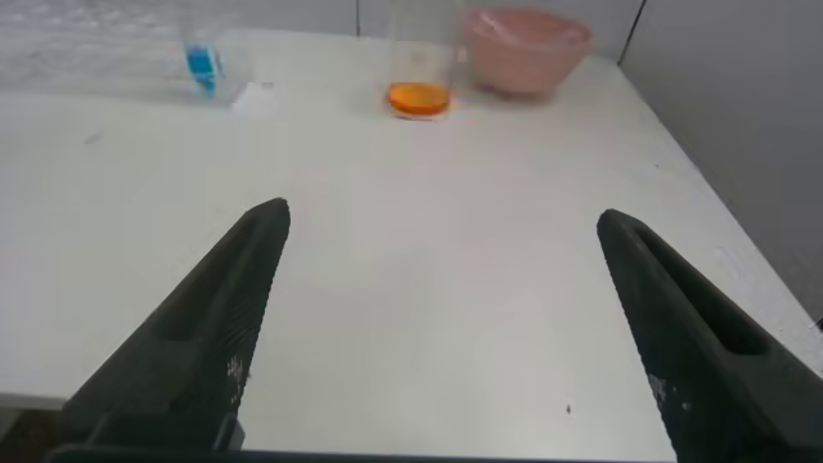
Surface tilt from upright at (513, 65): 17°
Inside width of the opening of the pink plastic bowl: 14.0 centimetres
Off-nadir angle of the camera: 47°
